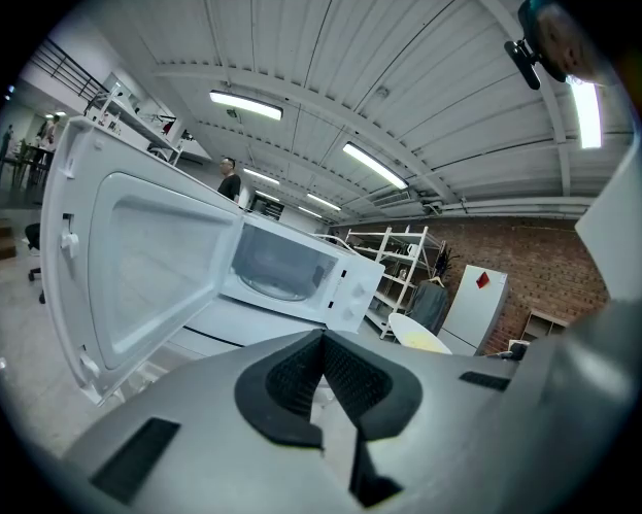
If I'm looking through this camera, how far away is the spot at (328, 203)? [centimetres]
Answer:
450.4
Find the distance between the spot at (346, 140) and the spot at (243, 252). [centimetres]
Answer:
261.3
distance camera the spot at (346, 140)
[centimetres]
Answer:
220.4
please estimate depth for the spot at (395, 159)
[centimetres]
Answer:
217.1
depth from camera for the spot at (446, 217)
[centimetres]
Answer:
249.8
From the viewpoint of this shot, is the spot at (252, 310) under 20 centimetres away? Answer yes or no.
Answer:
No
